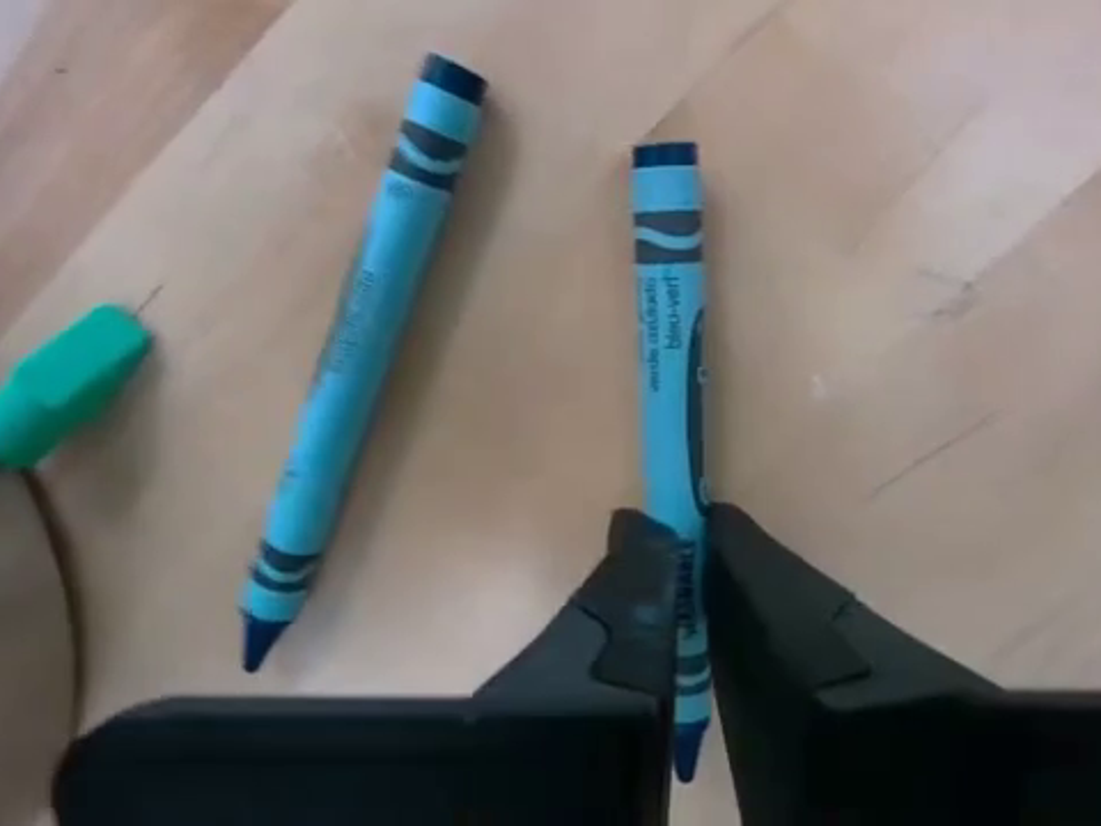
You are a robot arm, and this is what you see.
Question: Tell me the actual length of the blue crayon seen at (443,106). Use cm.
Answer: 8.0

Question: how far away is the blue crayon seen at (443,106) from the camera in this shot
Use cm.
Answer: 7.9

